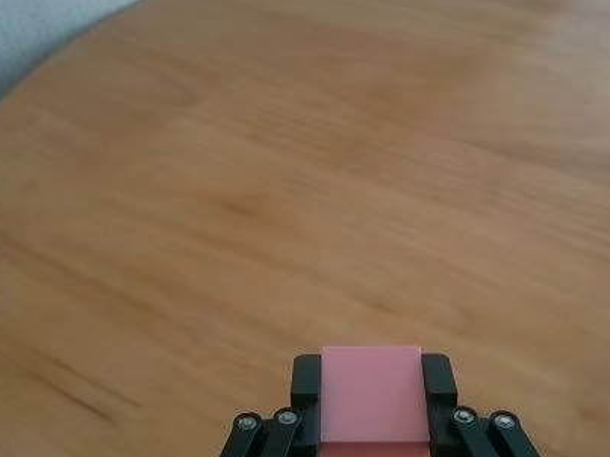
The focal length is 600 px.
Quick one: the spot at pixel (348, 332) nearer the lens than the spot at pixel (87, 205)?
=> Yes
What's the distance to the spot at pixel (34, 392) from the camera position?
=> 208 millimeters
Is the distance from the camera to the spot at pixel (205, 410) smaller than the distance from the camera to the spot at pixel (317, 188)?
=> Yes
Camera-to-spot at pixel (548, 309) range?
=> 220 millimeters
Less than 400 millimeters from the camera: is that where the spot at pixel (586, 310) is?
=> Yes
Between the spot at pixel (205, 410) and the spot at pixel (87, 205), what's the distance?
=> 122 millimeters
